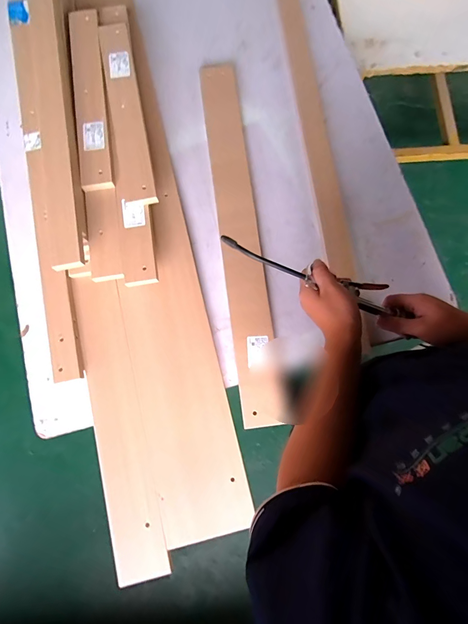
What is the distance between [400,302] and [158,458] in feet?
1.572

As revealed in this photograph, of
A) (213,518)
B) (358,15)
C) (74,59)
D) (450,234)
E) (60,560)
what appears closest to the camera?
(213,518)

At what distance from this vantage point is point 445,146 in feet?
3.701

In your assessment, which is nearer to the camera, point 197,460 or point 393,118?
point 197,460

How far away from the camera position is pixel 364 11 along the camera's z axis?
91.2cm

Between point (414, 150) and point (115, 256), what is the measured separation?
3.847 ft

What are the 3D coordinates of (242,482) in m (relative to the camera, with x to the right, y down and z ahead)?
(0.015, 0.298, 0.545)

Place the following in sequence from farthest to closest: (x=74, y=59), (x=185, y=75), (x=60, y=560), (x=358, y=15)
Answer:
1. (x=60, y=560)
2. (x=358, y=15)
3. (x=185, y=75)
4. (x=74, y=59)

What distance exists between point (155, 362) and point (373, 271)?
46.2cm

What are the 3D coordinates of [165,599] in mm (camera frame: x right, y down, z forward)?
(-245, 1027, 1113)

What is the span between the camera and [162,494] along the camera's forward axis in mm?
545

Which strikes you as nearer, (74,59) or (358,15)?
(74,59)

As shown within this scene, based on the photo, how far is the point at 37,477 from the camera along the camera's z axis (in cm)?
118.6

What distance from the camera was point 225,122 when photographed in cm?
67.5

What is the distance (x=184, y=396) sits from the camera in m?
0.580

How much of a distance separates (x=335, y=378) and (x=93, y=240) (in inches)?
18.95

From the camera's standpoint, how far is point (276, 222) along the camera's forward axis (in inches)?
25.78

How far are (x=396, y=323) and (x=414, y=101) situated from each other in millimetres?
1435

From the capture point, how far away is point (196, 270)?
620 mm

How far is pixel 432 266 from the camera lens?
61.8cm

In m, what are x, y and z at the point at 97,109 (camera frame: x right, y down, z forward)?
(-0.267, -0.395, 0.607)

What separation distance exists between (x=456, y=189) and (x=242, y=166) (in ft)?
3.717

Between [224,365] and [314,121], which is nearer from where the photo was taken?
[224,365]
